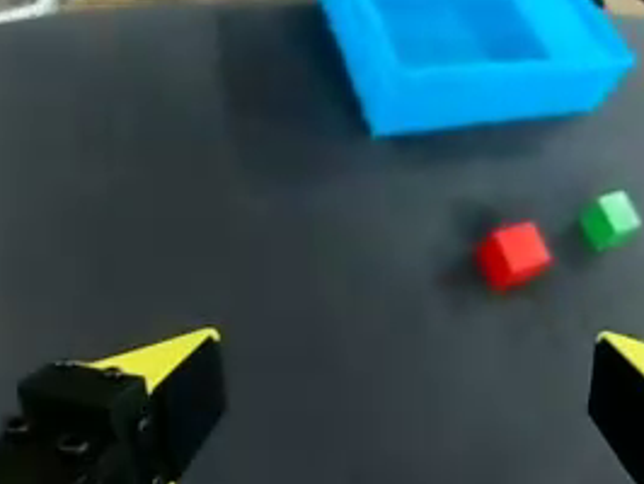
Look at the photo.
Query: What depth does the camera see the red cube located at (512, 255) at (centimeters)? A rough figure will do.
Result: 30 centimeters.
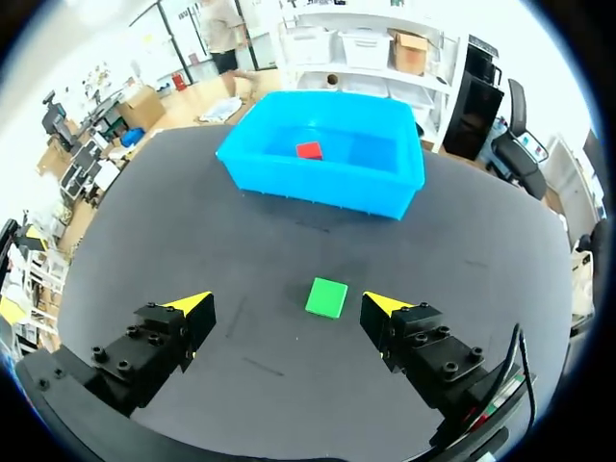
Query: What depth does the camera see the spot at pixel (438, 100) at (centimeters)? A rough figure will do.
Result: 101 centimeters.
